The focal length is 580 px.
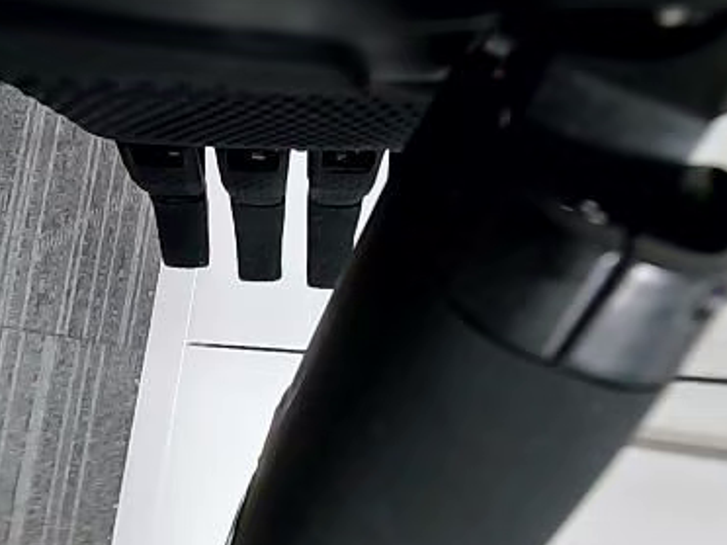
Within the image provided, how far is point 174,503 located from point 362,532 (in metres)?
0.55

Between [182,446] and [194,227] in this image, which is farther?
[182,446]

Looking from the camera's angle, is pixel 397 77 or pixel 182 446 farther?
pixel 182 446

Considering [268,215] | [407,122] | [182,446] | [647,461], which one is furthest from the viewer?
[182,446]

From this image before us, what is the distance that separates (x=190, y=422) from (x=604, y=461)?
0.54m

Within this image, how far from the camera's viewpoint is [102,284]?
2.020 ft

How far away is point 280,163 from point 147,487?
1.794ft

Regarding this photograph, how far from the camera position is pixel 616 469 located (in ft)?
0.90

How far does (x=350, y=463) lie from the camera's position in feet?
0.16

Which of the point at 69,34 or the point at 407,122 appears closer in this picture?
the point at 69,34

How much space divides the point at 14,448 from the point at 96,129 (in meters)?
0.59

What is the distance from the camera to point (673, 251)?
4.3 centimetres

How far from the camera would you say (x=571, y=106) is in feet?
0.15

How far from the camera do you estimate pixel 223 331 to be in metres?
0.54

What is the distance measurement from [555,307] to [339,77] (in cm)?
3.2

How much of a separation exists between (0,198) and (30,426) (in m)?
0.23

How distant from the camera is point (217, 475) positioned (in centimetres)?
49.6

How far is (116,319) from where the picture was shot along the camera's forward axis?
624 mm

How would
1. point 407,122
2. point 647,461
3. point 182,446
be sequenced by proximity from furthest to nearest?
1. point 182,446
2. point 647,461
3. point 407,122

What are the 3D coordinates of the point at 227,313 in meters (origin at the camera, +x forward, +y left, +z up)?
(0.538, 0.128, -0.038)

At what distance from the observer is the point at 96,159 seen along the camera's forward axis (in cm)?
62.0

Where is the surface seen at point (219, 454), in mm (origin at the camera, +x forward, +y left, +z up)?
(501, 128, -162)

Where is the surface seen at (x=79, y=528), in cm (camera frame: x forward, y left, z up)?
(58.0, 30.4, -27.4)
